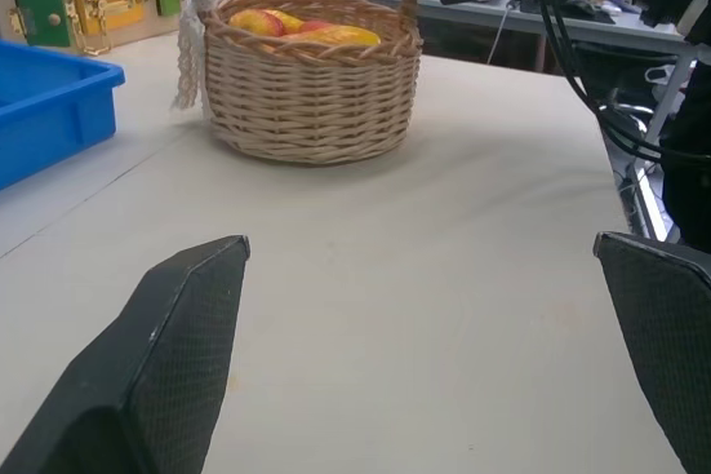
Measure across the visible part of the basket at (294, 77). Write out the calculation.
Physical span ~ 17.1 cm
Edges: (204, 75), (414, 81)
Span in the image = sqrt((414 - 204)**2 + (81 - 75)**2) = 210 px
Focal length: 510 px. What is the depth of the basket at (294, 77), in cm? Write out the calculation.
Distance from the camera = focal length * physical span / span in the image = 510 * 17.1 / 210 = 41.5 cm
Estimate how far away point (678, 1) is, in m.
0.368
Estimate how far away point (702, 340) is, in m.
0.069
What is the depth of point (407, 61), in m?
0.406
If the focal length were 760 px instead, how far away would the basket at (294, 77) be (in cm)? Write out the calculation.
Distance from the camera = focal length * physical span / span in the image = 760 * 17.1 / 210 = 61.9 cm
